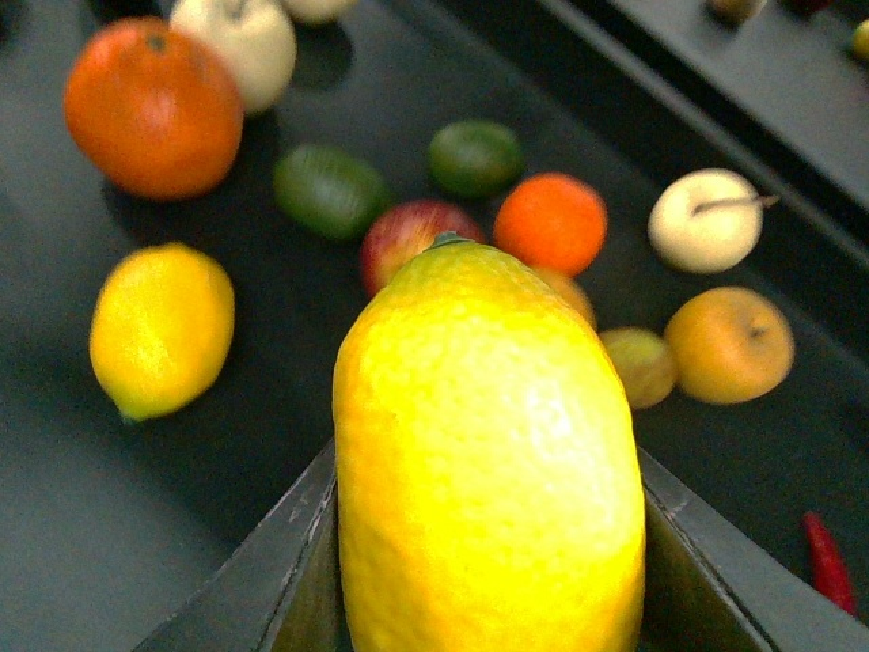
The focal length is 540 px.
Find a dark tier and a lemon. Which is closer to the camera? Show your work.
Dark tier: at (82, 545), depth ~ 24.9 cm
Lemon: at (490, 461), depth ~ 6.8 cm
Comparison: 6.8 < 24.9
Closer to the camera: lemon
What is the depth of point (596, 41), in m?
0.504
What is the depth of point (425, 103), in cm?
48.2
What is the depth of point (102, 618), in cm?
23.9
